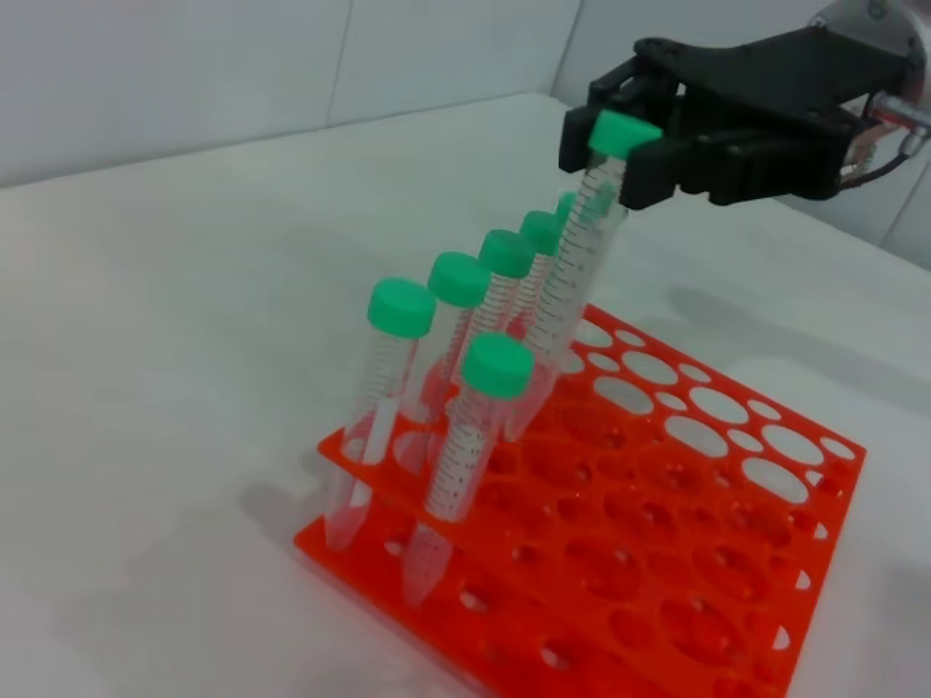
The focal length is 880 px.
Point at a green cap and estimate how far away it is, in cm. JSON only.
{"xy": [499, 362], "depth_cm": 26.2}
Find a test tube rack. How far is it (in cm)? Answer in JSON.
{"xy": [573, 537], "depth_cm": 31.2}
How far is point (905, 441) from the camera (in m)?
0.56
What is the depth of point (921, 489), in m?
0.51
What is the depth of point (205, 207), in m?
0.55
